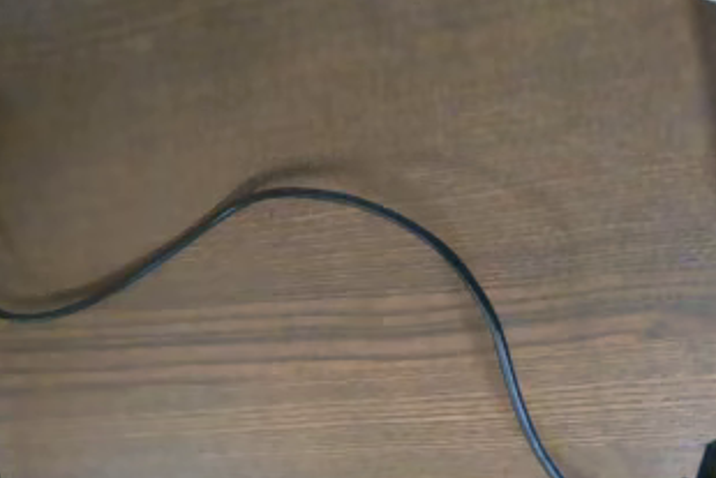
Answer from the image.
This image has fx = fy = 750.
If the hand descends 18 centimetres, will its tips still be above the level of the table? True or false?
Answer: true
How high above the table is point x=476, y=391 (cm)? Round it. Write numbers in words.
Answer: zero centimetres
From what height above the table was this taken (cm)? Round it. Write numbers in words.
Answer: thirty-three centimetres
